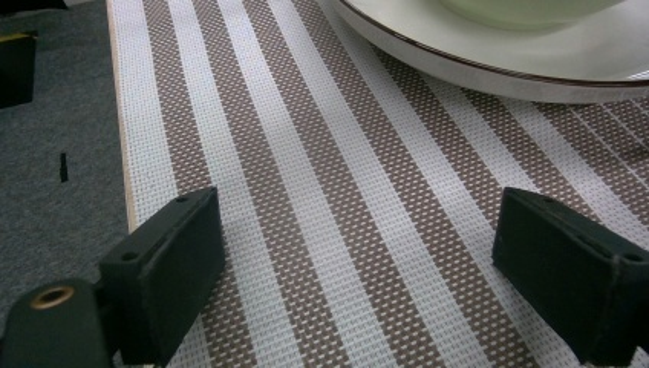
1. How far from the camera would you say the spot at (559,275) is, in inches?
Around 2.7 in.
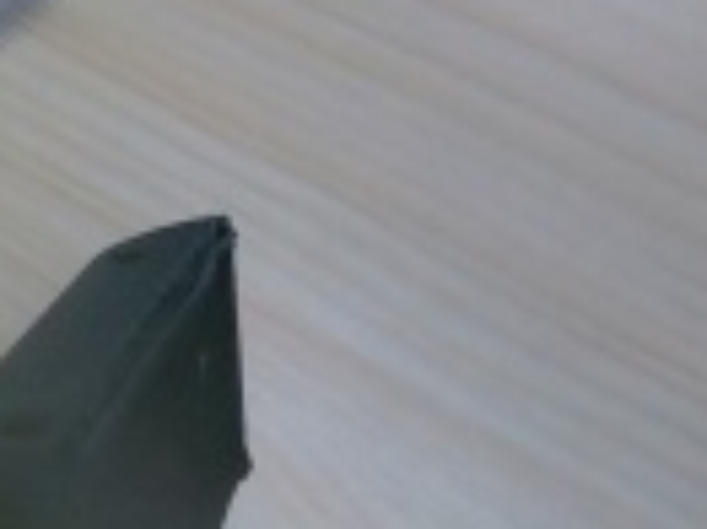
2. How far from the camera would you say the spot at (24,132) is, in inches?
Around 10.1 in.
